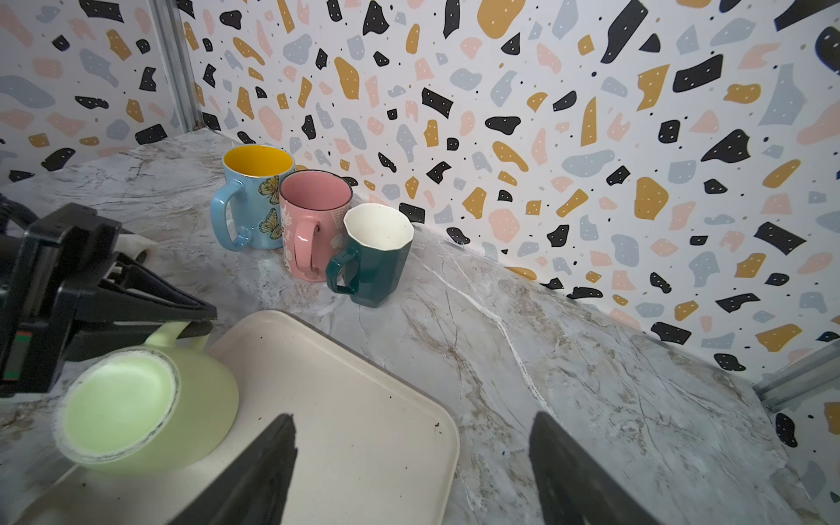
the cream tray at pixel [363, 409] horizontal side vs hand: Left.
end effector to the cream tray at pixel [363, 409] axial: 14.7 cm.
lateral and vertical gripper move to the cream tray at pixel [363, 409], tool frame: 4.9 cm left, 18.1 cm down.
